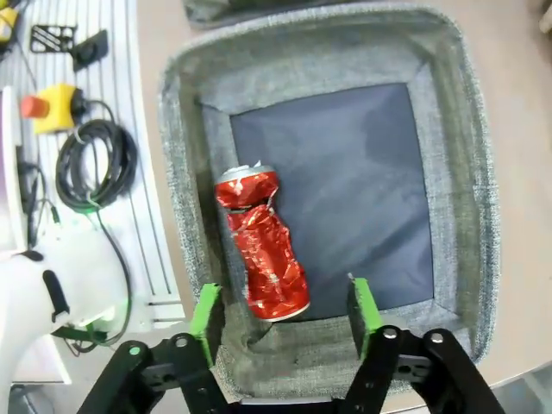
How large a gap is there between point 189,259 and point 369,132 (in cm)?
18.1

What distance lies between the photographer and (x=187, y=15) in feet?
0.876

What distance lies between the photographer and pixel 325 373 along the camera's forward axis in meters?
0.244

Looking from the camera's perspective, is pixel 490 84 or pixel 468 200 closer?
pixel 468 200

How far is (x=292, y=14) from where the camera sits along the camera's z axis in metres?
0.178

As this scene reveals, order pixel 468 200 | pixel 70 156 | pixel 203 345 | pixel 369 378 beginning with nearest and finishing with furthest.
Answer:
pixel 369 378
pixel 203 345
pixel 468 200
pixel 70 156

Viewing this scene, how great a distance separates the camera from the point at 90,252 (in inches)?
16.02

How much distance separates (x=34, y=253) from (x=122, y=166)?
0.186 m

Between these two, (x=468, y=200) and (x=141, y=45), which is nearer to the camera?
(x=468, y=200)

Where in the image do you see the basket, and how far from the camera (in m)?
[458, 197], 0.239 m

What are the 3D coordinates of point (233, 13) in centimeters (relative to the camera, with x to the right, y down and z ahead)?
(-4.1, -18.7, 25.0)

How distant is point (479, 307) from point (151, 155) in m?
0.338

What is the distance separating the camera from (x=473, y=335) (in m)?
0.217

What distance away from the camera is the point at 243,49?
225 mm

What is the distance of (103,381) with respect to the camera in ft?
0.249

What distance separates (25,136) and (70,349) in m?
0.451

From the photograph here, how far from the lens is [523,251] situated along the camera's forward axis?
0.259m

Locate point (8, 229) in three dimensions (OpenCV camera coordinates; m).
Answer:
(-0.525, 0.033, 0.449)
